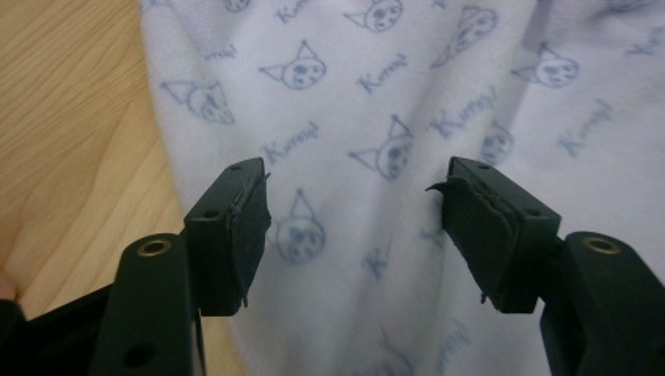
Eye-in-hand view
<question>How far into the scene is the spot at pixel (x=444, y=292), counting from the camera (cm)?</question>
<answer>9.7</answer>
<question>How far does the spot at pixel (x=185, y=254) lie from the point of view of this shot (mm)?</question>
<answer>68</answer>
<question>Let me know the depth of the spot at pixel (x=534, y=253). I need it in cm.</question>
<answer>6.9</answer>
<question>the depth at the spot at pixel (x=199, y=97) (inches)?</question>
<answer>5.2</answer>
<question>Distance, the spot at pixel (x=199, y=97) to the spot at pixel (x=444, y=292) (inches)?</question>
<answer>4.4</answer>
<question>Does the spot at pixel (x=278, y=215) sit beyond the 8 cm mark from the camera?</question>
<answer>yes</answer>
